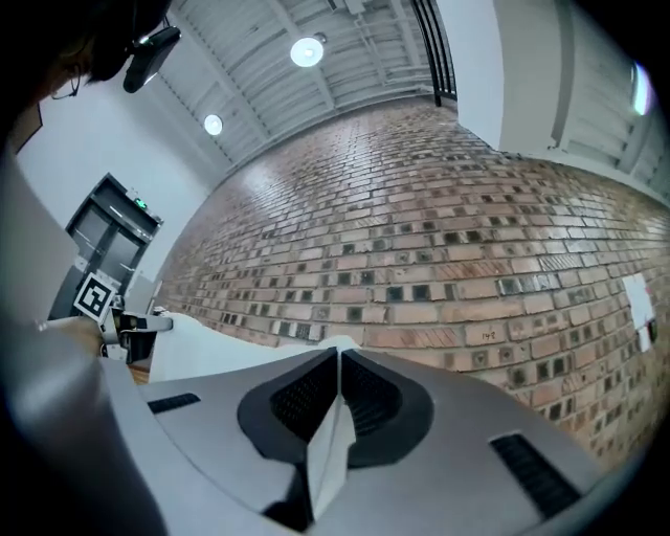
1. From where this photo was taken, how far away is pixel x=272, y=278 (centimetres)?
65.9
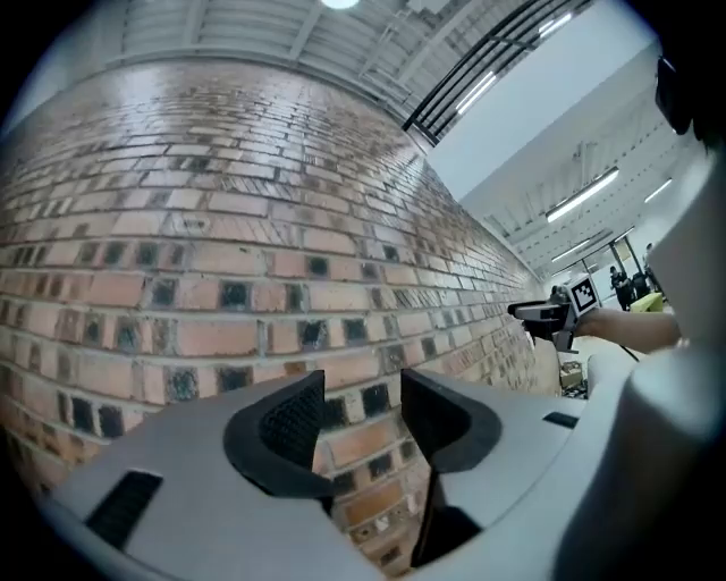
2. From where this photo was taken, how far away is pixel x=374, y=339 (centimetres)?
30.4
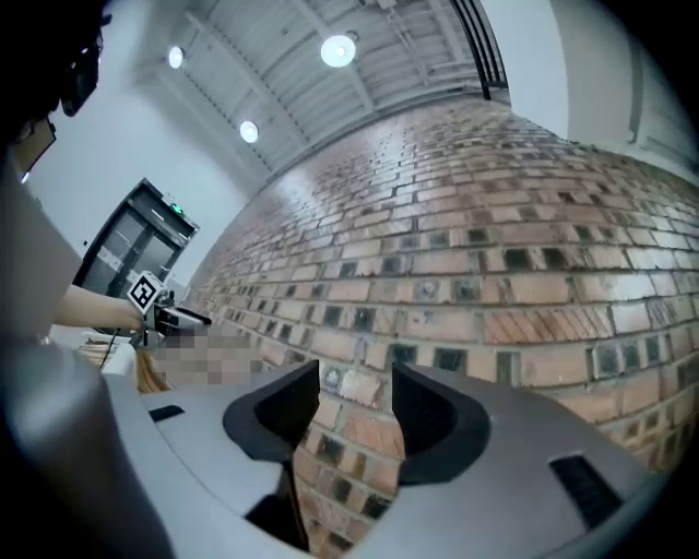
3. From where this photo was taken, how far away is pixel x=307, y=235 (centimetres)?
62.7
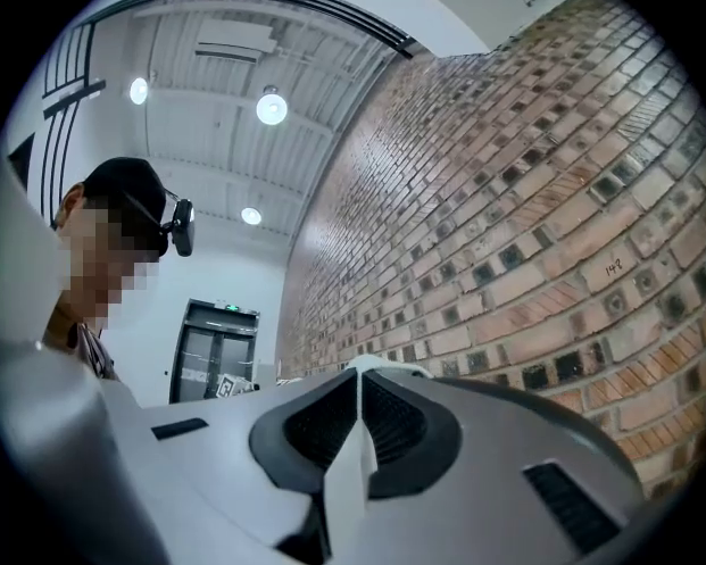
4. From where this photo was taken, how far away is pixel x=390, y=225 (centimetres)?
72.0
